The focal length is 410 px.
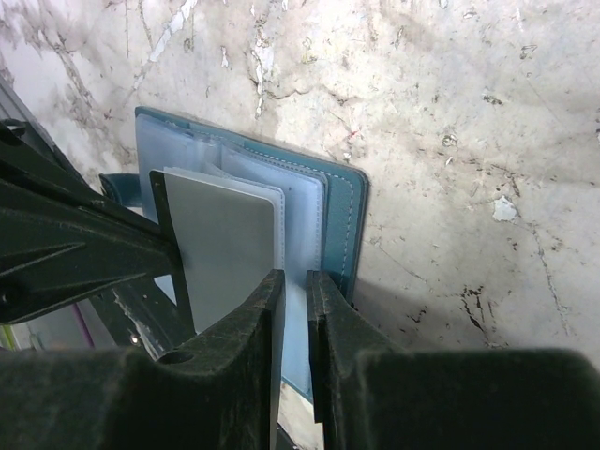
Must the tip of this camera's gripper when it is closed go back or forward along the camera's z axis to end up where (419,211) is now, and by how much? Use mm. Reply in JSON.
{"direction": "back", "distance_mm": 31}

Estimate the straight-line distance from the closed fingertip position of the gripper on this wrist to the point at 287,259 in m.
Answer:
0.010

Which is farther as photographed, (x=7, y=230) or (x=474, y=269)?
(x=7, y=230)

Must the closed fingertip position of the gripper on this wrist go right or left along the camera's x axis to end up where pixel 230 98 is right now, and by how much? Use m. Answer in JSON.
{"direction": "left", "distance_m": 0.029}

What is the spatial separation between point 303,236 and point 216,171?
5.3 centimetres

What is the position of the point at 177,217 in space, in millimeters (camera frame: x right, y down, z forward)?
(-49, -3, 166)

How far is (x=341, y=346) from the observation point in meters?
0.077

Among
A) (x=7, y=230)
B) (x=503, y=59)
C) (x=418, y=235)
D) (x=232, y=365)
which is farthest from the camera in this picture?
(x=7, y=230)

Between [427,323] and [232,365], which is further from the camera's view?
[427,323]

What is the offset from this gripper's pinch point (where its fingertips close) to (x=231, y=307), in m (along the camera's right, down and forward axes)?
(-0.030, 0.017, 0.033)

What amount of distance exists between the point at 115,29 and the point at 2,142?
4.41 inches

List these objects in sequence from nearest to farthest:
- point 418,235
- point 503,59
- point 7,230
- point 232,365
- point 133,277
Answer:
point 232,365
point 503,59
point 418,235
point 7,230
point 133,277

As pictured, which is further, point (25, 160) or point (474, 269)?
point (25, 160)

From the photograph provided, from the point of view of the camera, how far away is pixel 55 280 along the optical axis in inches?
6.59

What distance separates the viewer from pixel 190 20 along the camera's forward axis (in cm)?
18.2

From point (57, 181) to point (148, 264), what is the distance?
0.047m

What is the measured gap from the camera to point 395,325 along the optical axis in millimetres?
134

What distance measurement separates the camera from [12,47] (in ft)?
1.374

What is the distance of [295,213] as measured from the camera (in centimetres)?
14.7

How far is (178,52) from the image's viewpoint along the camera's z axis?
7.66 inches

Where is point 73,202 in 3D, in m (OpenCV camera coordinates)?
(-0.089, -0.009, 0.162)

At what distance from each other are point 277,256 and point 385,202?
0.166 feet

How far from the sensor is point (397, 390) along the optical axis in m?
0.031

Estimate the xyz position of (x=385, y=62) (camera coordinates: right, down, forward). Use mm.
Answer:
(25, -47, 116)

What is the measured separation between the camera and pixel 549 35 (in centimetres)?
8.5

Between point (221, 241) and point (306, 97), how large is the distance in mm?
66

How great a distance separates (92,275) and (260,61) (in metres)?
0.109
